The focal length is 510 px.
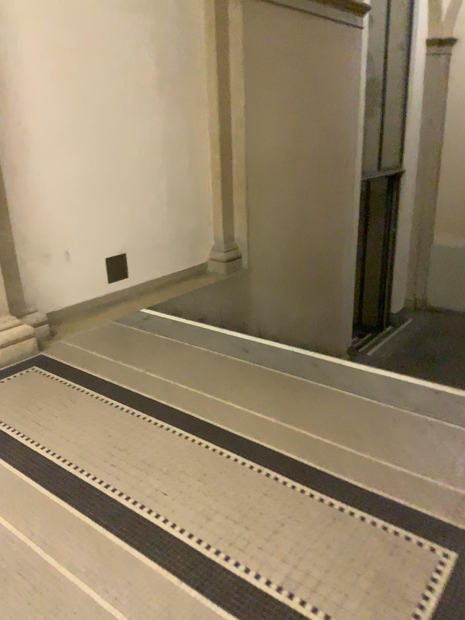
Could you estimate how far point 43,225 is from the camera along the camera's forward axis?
3504 mm

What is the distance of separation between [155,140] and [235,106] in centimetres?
86

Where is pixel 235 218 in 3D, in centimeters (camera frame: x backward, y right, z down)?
(-486, 3, -81)

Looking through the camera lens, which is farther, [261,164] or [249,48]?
[261,164]

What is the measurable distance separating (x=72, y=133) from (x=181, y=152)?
1.12 meters

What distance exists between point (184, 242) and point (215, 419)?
2549 millimetres

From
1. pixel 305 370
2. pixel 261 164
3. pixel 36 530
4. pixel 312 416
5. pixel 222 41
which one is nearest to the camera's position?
pixel 36 530

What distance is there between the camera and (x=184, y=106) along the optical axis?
14.3 ft

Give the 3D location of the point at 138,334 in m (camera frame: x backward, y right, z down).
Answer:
(-3.45, -0.63, 0.21)

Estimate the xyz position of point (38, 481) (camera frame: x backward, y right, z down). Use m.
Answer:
(-2.03, -0.76, 0.71)

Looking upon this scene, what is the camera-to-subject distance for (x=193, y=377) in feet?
9.32

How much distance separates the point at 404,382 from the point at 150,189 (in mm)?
2604

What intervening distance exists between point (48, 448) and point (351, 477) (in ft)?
4.25

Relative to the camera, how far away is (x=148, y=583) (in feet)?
5.09

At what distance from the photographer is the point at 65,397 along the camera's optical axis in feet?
8.79

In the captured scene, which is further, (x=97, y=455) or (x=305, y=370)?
(x=305, y=370)

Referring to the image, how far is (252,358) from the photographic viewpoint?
3.05 metres

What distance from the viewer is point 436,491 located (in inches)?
74.8

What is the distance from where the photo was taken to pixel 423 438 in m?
2.23

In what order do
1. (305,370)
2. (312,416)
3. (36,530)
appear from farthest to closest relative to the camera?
(305,370)
(312,416)
(36,530)

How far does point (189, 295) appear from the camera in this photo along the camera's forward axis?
14.7 feet

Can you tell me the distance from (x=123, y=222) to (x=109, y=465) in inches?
94.1

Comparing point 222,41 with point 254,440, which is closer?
point 254,440
